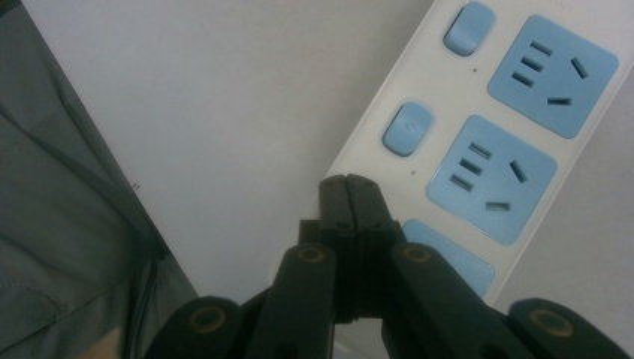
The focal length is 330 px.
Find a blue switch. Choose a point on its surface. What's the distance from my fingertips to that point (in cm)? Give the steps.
Where the fingertips would meet: at (342, 198), depth ≈ 11.2 cm
Blue switch: at (474, 20), depth ≈ 11.2 cm
Ahead = object depth − fingertip depth = 11.2 − 11.2 = 0.0 cm
Right of the fingertips ≈ 4.6 cm
Down from the fingertips ≈ -6.2 cm
Distance = √(ahead² + right² + down²) = √(0.0² + 4.6² + (-6.2)²) = 7.7 cm
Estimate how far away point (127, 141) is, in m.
0.145
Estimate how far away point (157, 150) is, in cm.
14.5
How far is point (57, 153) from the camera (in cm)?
19.4
